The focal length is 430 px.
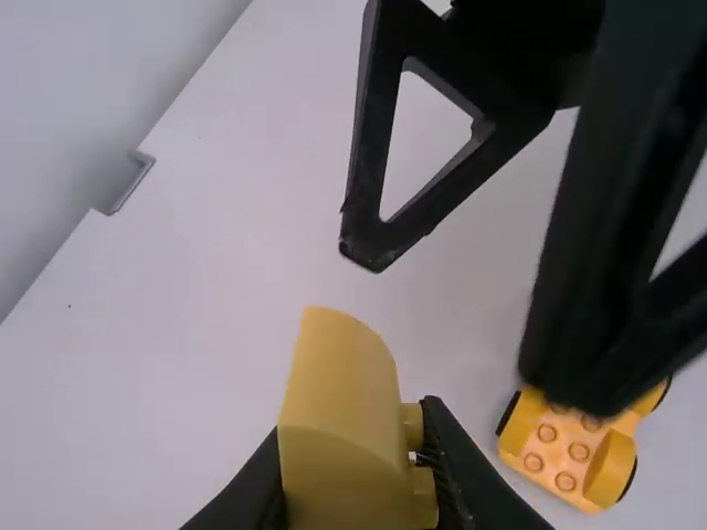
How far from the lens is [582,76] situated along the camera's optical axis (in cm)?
11.6

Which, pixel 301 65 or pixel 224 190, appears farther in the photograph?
pixel 301 65

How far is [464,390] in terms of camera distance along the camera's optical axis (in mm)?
252

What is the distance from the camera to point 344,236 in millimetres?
123

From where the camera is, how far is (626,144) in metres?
0.040

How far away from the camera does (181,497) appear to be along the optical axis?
0.266 m

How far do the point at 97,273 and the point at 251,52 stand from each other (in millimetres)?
250

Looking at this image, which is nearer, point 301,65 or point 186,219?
point 186,219

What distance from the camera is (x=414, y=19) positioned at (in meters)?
0.117

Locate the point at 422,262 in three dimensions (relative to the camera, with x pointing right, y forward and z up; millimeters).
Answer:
(40, 289, 5)

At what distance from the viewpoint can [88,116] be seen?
0.377 meters

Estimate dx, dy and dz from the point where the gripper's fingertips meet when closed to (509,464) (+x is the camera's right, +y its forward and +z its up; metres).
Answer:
(0.073, 0.119, -0.063)

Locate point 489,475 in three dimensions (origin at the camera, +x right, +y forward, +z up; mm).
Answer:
(19, 64, -31)

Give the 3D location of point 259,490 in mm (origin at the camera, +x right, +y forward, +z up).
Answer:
(-15, 62, -32)

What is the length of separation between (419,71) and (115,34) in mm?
367

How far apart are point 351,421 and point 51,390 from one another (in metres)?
0.348

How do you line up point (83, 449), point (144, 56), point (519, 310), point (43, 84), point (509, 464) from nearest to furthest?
point (509, 464) < point (519, 310) < point (83, 449) < point (43, 84) < point (144, 56)

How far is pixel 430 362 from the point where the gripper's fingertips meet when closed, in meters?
0.174

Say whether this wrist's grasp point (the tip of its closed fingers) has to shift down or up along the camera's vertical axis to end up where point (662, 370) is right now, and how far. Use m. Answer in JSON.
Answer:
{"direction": "up", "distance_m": 0.022}

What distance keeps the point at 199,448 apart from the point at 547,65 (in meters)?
0.281

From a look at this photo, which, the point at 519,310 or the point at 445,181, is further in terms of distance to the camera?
the point at 519,310

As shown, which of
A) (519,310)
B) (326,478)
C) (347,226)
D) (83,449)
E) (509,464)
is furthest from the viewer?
(83,449)

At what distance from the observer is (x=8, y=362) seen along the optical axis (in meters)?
0.340

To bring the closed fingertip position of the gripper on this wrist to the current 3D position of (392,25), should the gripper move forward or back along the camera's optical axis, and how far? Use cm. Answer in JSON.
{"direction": "forward", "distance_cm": 2.0}

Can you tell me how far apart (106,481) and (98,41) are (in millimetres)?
347

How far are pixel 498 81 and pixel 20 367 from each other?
1.300 feet

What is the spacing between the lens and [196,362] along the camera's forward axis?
0.300 metres
